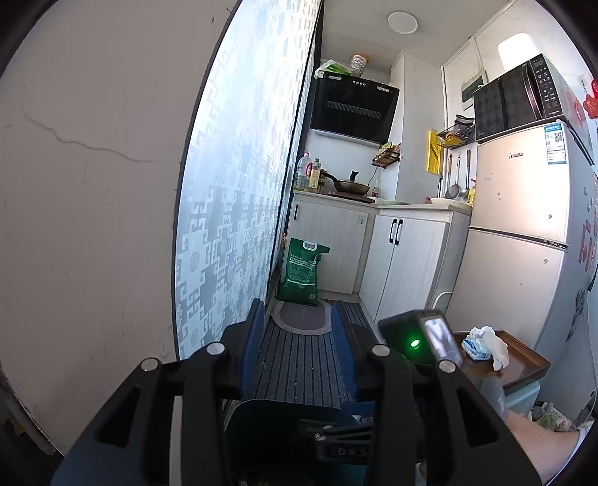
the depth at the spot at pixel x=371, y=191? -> It's about 191.7 centimeters away.
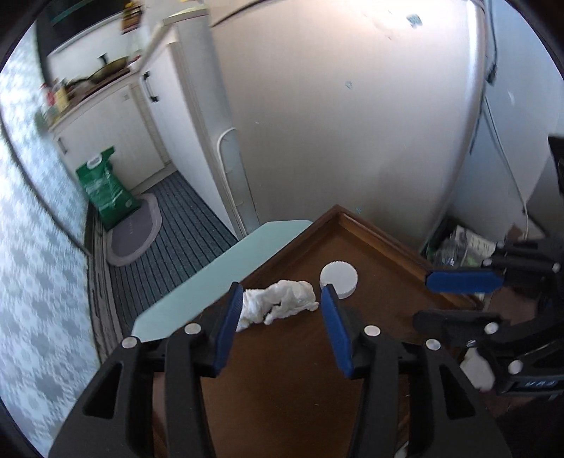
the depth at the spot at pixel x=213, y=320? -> It's about 8.2 centimeters away.
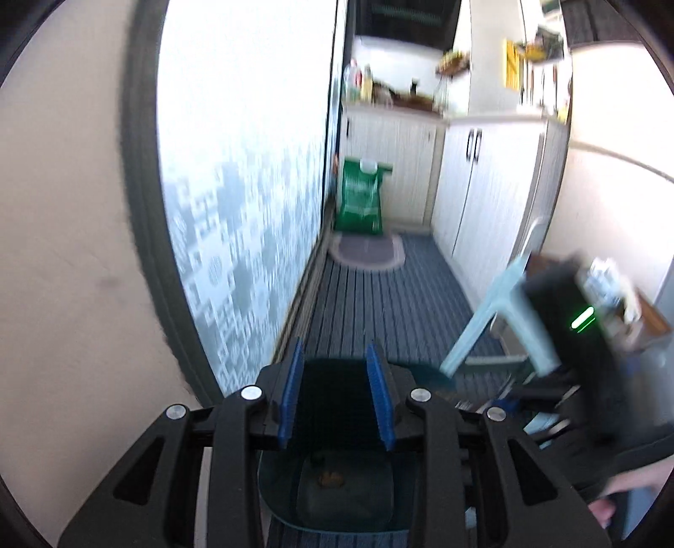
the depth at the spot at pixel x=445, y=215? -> It's about 123.7 centimeters away.
